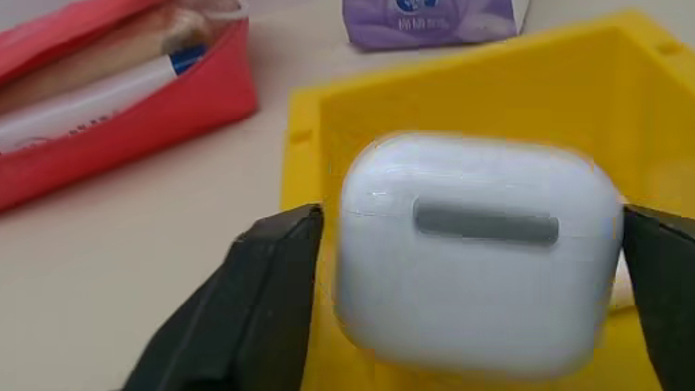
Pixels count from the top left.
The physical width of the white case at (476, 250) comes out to 50 mm.
